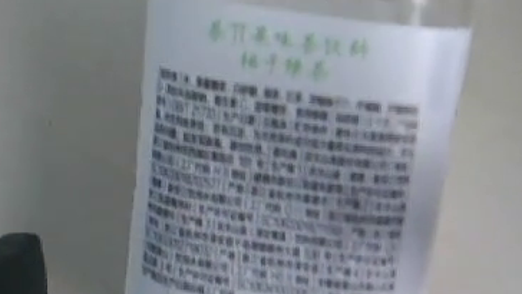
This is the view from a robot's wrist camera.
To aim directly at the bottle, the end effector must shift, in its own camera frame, up.
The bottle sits 11.2 centimetres from the camera.
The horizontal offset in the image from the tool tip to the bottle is 0.5 centimetres to the right.
